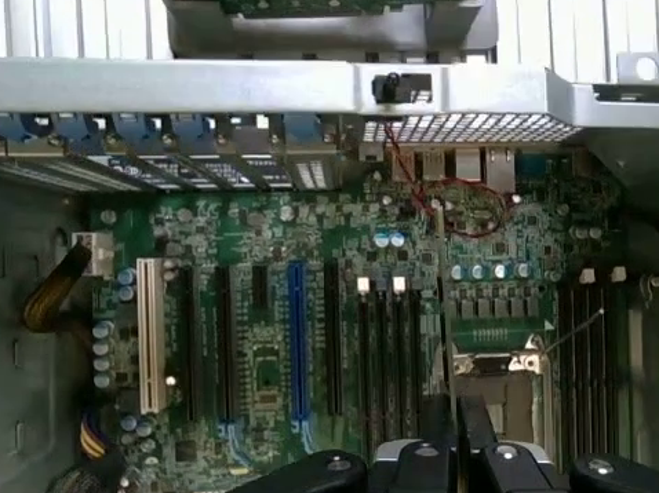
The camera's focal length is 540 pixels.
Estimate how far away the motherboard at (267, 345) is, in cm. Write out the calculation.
Physical size ≈ 28.1 cm
Edge pixels: (92, 362), (566, 318)
Apparent size = √((566 − 92)² + (362 − 318)²) = 476 px
Distance from the camera = focal length × physical size / apparent size = 540 × 28.1 / 476 = 31.9 cm
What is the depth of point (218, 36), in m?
0.330
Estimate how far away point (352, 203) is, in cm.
33.0
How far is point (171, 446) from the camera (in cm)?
31.6
